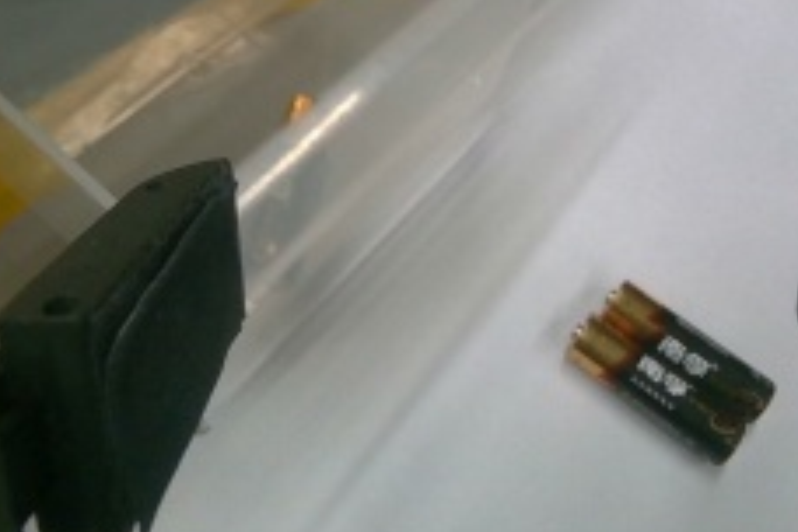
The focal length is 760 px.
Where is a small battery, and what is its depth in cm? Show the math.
Location: (628, 369)
Opposite edges: (575, 330), (737, 446)
Span in the image = sqrt((737 - 575)**2 + (446 - 330)**2) = 199 px
Actual span ~ 5.1 cm
Distance from the camera = focal length * actual span / span in the image = 760 * 5.1 / 199 = 19.5 cm
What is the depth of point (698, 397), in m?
0.202
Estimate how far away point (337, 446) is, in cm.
19.3
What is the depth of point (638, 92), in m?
0.268
